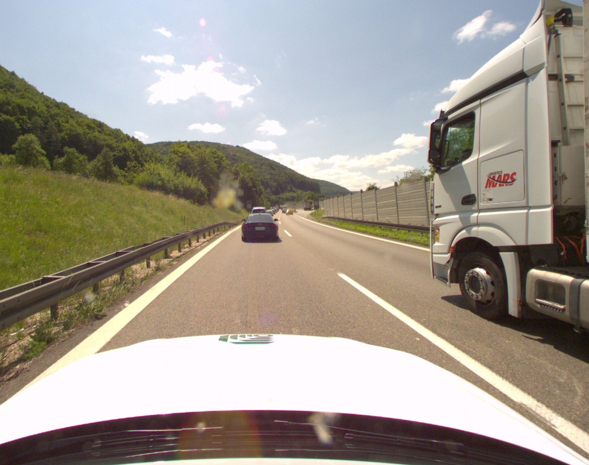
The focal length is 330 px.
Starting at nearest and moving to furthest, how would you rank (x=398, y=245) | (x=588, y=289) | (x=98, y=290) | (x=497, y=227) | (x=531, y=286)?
(x=588, y=289)
(x=531, y=286)
(x=497, y=227)
(x=98, y=290)
(x=398, y=245)

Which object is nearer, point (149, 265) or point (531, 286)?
point (531, 286)

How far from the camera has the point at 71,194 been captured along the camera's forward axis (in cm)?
1526

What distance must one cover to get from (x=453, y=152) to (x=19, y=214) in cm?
1279

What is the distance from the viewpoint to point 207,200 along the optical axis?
55.7 meters

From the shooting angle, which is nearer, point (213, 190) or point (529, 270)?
point (529, 270)

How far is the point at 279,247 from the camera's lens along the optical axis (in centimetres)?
1409

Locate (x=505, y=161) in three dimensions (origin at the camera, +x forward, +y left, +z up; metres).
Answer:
(4.62, -2.57, 0.90)

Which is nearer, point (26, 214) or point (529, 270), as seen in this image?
point (529, 270)

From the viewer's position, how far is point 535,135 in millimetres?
4155

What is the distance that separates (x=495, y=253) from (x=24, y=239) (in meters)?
11.6

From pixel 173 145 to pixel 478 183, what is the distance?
67287mm

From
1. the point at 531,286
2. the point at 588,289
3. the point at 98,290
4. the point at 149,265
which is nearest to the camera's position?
the point at 588,289

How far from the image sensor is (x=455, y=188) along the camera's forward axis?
220 inches

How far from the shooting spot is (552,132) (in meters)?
3.96

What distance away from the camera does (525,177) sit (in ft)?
14.2

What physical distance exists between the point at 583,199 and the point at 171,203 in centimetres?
3154

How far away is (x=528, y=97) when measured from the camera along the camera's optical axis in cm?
424

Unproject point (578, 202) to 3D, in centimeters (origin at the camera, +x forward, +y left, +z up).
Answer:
(387, -280, 32)

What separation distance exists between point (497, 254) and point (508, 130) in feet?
5.15

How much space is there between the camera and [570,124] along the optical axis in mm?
3860

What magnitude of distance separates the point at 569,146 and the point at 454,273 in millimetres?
2712

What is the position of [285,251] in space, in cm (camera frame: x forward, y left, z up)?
(1255, 47, -68)
